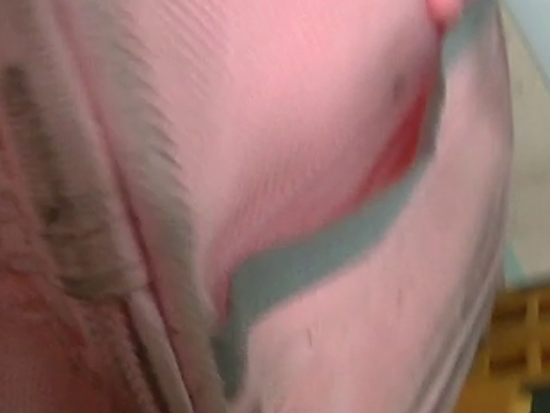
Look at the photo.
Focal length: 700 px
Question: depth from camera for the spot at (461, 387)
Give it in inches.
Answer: I'd estimate 7.3 in.

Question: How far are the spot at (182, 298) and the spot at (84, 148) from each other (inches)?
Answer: The distance is about 0.8 in.

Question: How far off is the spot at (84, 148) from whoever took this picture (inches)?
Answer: Close to 2.8 in.

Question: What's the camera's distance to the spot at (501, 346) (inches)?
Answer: I'd estimate 7.8 in.

